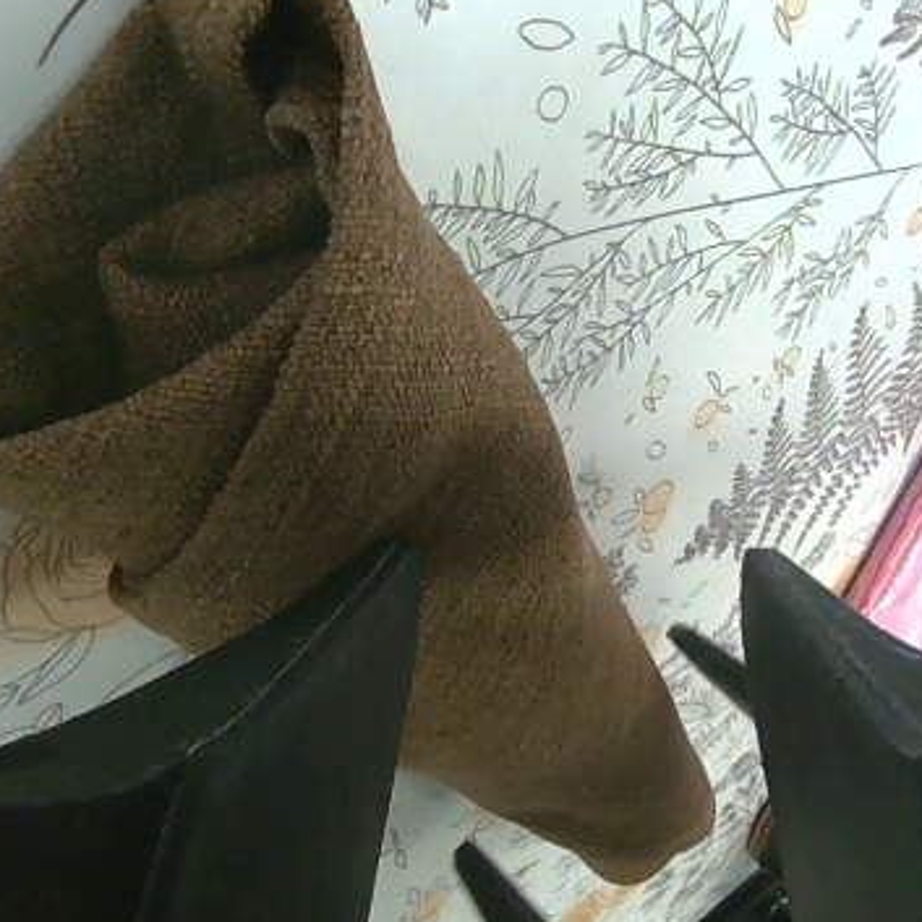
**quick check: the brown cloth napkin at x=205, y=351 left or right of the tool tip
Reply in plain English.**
It's left for the brown cloth napkin.

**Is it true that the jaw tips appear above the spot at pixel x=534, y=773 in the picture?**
Yes.

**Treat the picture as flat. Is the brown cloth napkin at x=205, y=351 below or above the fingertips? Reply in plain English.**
In the picture, the brown cloth napkin at x=205, y=351 is above the fingertips.

